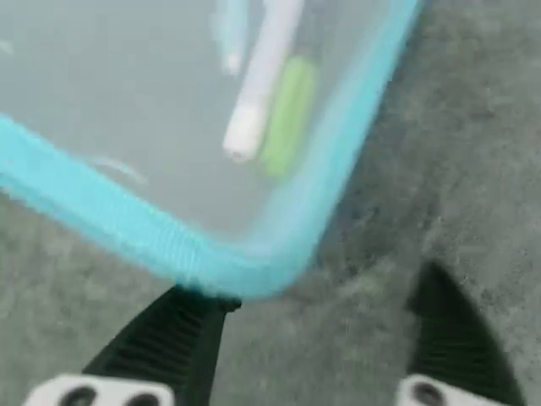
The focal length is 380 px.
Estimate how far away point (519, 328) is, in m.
0.21
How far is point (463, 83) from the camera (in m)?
0.20
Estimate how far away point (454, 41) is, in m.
0.20
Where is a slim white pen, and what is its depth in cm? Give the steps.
Position in the image: (245, 131)
Opposite edges: (246, 73), (275, 82)
Size in the image = sqrt((275 - 246)**2 + (82 - 73)**2) = 30 px
Real size ~ 1.3 cm
Distance from the camera = focal length * real size / size in the image = 380 * 1.3 / 30 = 16.5 cm
